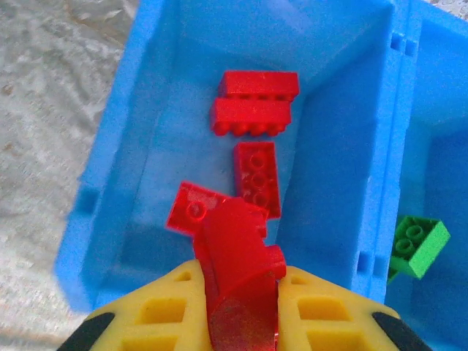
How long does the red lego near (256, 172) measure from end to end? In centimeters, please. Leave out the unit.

5.3

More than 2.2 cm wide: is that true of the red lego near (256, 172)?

yes

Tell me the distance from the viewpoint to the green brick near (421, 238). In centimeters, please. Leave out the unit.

23.7

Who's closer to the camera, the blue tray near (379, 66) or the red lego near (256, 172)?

blue tray

